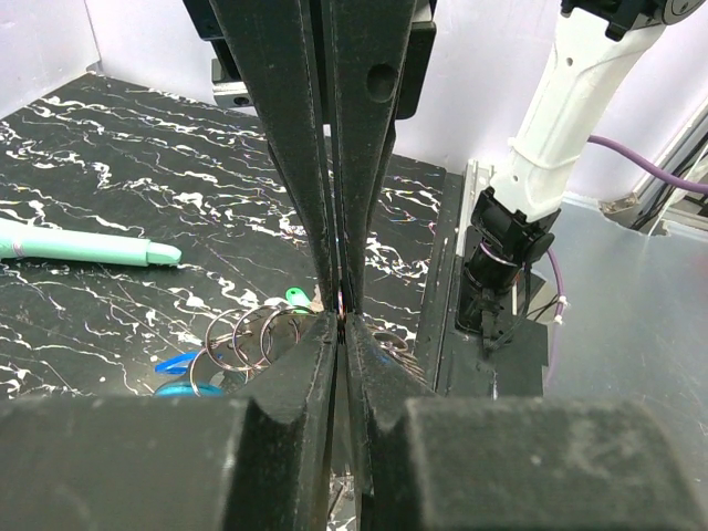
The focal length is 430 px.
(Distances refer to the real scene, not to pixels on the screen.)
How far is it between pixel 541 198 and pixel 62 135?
2.290ft

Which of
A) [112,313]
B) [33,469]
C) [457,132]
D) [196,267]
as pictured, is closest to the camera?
[33,469]

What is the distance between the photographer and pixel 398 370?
0.093 m

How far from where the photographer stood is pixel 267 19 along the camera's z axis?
3.91 inches

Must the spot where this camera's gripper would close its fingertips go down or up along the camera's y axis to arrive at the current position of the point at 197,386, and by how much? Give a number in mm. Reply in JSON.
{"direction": "down", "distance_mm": 95}

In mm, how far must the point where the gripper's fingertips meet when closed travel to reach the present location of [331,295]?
10

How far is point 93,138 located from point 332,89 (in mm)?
708

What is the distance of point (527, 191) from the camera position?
44.1 cm

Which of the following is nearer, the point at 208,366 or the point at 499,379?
the point at 208,366

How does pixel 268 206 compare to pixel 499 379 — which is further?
pixel 268 206

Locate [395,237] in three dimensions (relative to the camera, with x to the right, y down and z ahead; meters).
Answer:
(0.071, -0.046, 0.625)

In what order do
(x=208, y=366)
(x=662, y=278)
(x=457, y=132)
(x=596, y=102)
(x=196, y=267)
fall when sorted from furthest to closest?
1. (x=457, y=132)
2. (x=662, y=278)
3. (x=196, y=267)
4. (x=208, y=366)
5. (x=596, y=102)

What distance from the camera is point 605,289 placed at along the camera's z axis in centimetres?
61.9

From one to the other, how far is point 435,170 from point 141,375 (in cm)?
56.4

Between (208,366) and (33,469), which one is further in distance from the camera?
(208,366)

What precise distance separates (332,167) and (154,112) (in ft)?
2.455

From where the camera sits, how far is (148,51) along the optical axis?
2.628 ft

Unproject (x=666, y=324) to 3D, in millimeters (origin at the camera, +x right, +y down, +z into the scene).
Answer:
(440, 76, 587)

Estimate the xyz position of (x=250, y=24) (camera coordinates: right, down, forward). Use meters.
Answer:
(-0.022, -0.057, 0.100)

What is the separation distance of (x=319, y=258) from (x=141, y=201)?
53.9 cm

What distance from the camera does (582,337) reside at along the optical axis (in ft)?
1.799

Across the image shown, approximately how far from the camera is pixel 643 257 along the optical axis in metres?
0.685

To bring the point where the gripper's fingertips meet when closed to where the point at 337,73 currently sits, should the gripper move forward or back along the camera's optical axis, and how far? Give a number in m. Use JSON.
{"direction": "back", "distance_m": 0.042}

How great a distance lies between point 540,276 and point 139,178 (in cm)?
59.5

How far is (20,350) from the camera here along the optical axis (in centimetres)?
42.5

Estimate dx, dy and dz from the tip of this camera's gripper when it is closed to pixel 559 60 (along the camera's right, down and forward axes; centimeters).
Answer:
(18.0, -19.3, 20.9)

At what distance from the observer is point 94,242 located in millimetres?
493
